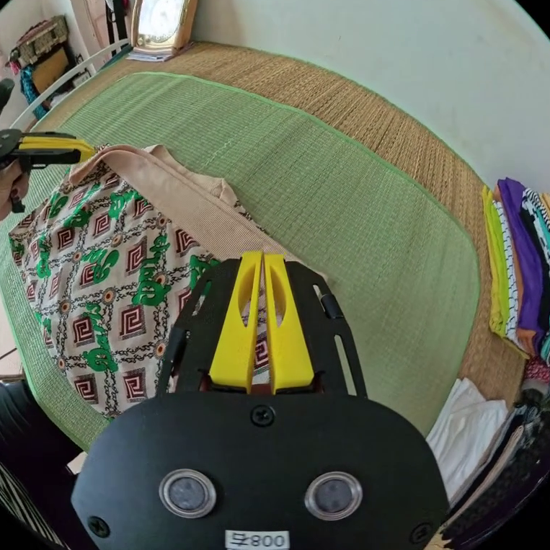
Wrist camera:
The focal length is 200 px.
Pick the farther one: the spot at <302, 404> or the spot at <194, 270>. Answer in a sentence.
Seen from the camera, of the spot at <302, 404> and the spot at <194, 270> the further one is the spot at <194, 270>.

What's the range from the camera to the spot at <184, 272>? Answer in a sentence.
From the viewpoint of this photo, the spot at <184, 272> is 23.4 centimeters away.

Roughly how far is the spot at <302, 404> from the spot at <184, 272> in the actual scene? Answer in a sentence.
The estimated distance from the spot at <184, 272> to the spot at <302, 404> is 22.3 centimeters.

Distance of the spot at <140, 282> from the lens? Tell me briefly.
The depth of the spot at <140, 282> is 22.6 centimeters.

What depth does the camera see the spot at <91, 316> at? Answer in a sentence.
Measured from the camera, the spot at <91, 316> is 20.8 centimeters away.

